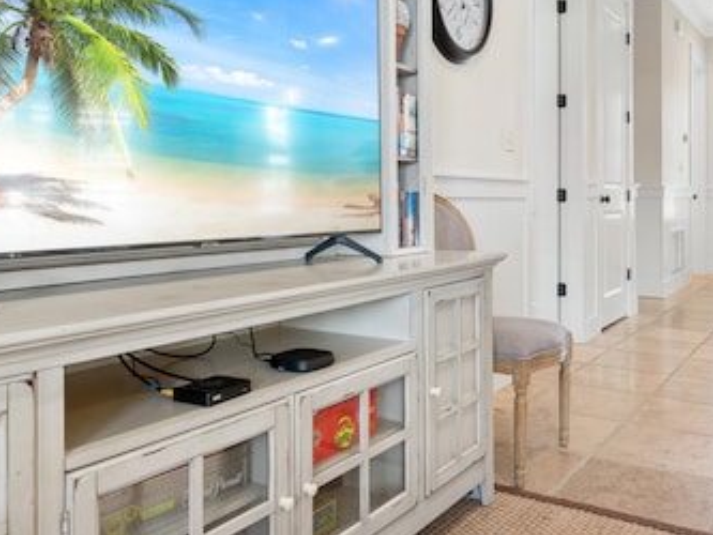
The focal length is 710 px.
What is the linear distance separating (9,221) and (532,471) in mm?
1849

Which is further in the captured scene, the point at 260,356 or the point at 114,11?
the point at 260,356

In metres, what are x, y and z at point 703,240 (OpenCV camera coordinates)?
(3.89, -0.30, 7.68)

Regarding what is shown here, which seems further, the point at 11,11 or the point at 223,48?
the point at 223,48

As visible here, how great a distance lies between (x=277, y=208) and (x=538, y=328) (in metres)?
1.14

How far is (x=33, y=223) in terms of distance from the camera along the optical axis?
125cm

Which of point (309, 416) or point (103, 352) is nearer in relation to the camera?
point (103, 352)

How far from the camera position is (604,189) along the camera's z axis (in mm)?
4542

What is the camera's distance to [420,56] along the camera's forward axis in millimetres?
2154

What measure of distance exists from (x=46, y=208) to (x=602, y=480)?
6.20 ft

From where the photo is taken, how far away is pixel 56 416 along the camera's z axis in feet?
3.48

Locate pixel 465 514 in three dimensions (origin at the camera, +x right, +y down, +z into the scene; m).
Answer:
(0.33, 0.72, 2.14)

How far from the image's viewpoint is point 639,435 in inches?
107

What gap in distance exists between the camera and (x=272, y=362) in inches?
62.7

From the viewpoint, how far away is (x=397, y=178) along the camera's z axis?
2.17 meters

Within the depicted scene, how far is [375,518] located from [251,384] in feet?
1.63

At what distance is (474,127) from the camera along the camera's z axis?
2946 millimetres

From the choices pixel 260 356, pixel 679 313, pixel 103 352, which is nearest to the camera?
pixel 103 352

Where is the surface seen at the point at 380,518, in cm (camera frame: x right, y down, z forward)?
(6, 58, 172)

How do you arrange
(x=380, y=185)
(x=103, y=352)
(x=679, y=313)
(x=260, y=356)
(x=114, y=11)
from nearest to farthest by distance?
(x=103, y=352) < (x=114, y=11) < (x=260, y=356) < (x=380, y=185) < (x=679, y=313)

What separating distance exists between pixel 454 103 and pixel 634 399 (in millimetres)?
1567

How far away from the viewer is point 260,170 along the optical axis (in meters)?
1.68

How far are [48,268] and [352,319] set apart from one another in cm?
77
